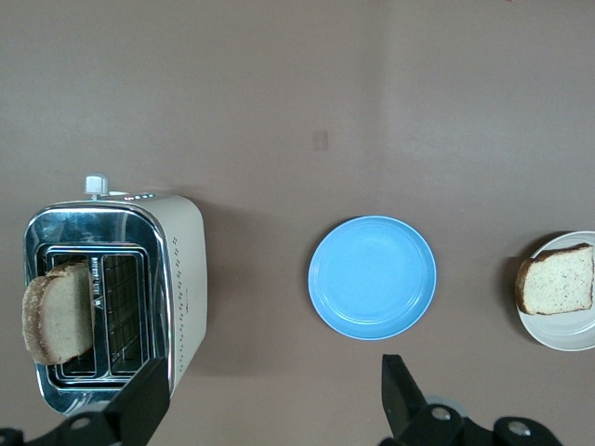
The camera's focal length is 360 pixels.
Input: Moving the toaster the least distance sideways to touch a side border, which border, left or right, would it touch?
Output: left
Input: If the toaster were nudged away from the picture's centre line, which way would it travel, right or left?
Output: left
